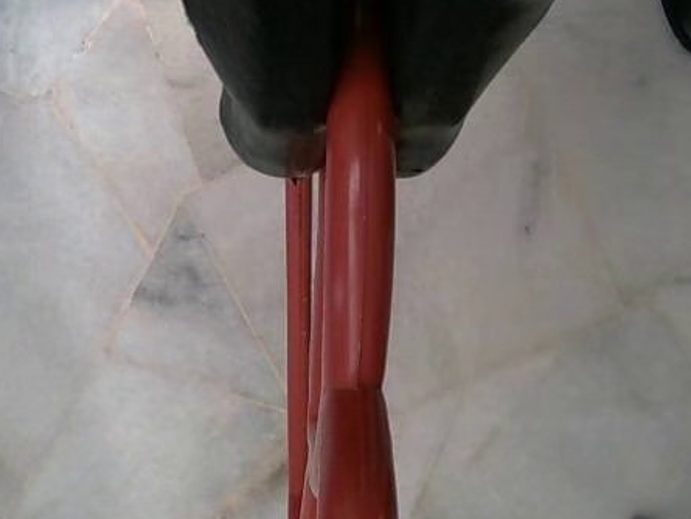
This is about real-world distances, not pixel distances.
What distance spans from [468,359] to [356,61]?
0.615 metres

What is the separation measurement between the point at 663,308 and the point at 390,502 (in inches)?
26.35

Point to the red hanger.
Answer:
(356, 358)

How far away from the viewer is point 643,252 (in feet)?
2.107

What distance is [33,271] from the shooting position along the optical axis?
0.648m

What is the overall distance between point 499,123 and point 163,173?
1.142ft

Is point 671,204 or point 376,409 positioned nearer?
point 376,409

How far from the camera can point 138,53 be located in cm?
62.1

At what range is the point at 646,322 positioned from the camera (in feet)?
2.136

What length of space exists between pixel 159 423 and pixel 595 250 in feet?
1.618

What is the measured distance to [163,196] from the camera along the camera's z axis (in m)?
0.638

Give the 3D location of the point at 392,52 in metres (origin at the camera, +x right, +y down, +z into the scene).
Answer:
(0.005, -0.022, 0.066)

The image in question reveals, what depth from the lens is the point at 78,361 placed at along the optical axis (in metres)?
0.659

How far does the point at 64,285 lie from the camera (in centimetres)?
64.9

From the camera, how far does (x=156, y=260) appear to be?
0.645 metres

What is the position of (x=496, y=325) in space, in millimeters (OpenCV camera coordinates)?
(155, 67, 650)

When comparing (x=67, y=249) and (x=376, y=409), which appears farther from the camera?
(x=67, y=249)
